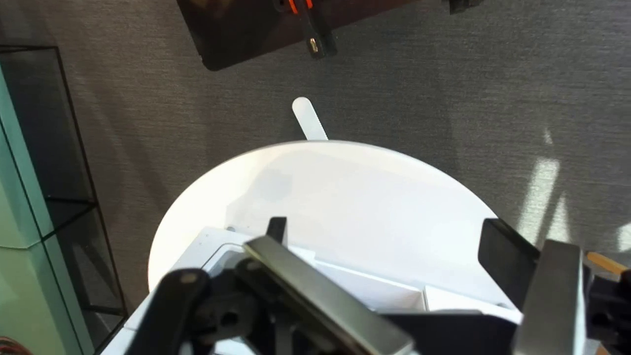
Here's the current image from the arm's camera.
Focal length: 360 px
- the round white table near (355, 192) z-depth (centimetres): 75.9
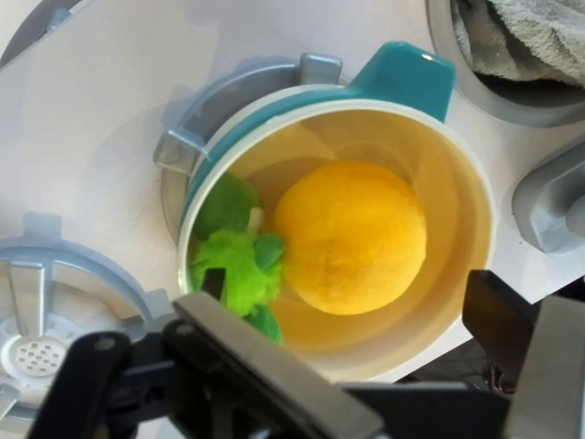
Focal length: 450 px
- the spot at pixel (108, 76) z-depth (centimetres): 20.1
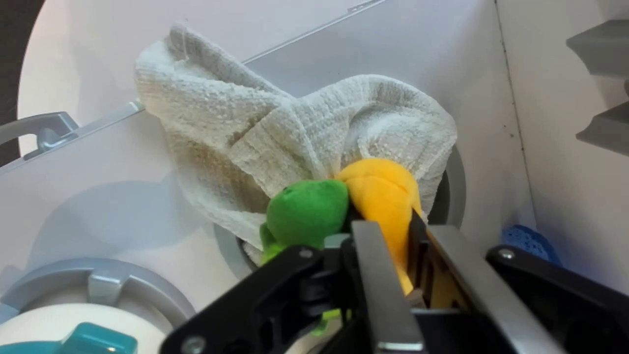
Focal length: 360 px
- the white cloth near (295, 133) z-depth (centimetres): 17.8
